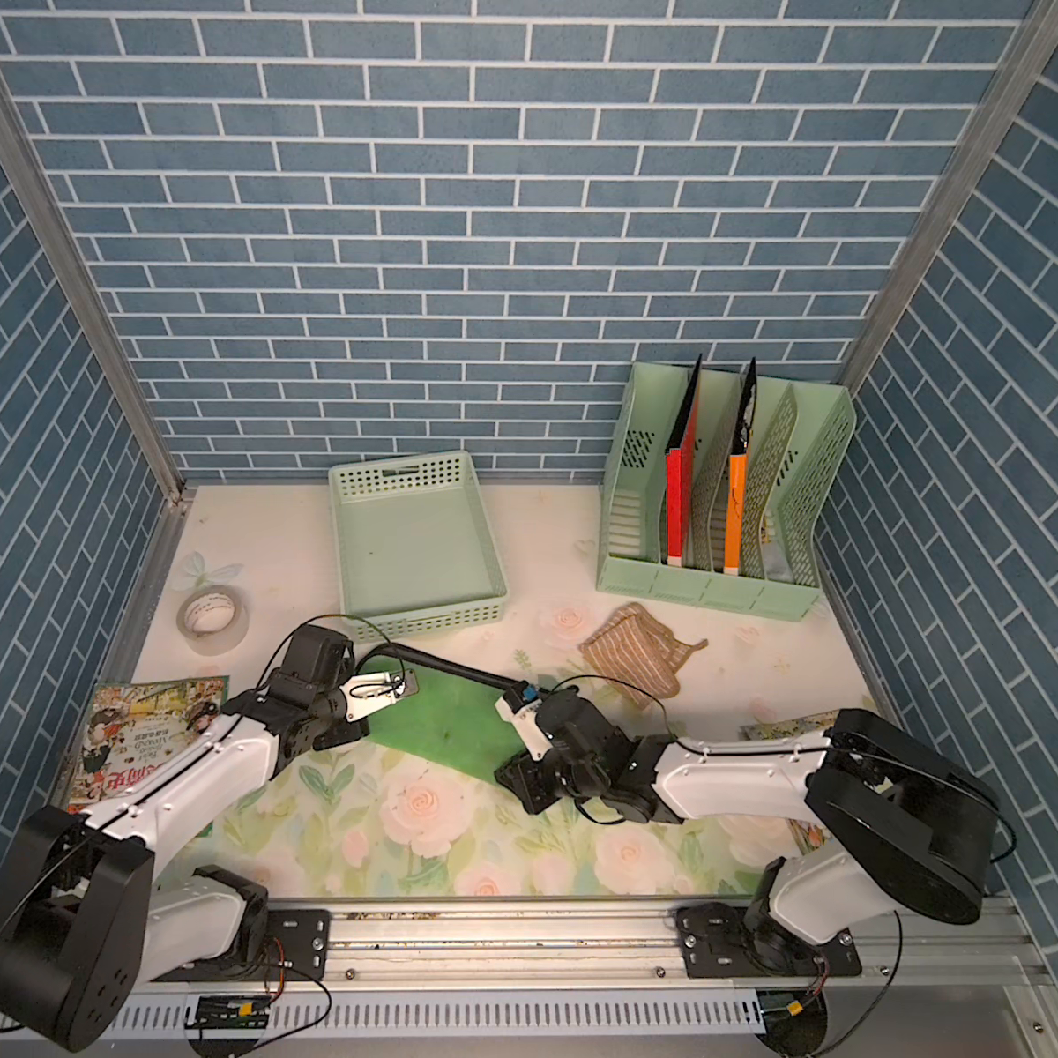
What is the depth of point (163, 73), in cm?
76.2
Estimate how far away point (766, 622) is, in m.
1.049
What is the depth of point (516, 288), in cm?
96.4
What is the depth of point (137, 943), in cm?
43.9
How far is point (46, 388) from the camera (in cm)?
89.3
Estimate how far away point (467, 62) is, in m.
0.752
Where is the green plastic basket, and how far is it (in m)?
(415, 554), 1.127 m
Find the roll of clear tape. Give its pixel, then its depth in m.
(214, 621), 1.030 m
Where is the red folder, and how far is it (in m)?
(678, 469), 0.888 m
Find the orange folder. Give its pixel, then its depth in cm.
(739, 457), 84.7 cm
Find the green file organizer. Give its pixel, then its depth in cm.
(729, 478), 86.7 cm
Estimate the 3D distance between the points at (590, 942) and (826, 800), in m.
0.436
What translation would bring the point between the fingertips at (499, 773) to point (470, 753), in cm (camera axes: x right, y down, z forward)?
-3.9, -2.3, 1.2
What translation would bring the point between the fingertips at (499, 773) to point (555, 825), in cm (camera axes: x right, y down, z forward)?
7.1, 5.5, -3.5
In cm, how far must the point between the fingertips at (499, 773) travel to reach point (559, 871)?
13.7
